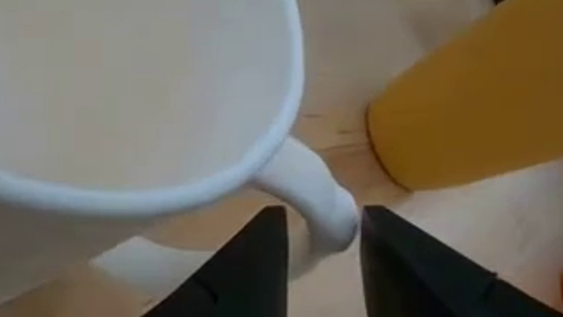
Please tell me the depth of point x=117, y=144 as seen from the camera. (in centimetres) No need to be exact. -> Roughly 12 cm
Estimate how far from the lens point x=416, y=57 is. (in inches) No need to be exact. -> Roughly 16 in
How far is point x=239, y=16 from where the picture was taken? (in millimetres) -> Roughly 107 mm
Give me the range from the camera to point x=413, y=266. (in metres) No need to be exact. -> Roughly 0.08 m
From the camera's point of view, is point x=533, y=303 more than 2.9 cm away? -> Yes
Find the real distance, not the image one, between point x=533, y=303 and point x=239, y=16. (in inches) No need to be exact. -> Roughly 3 in
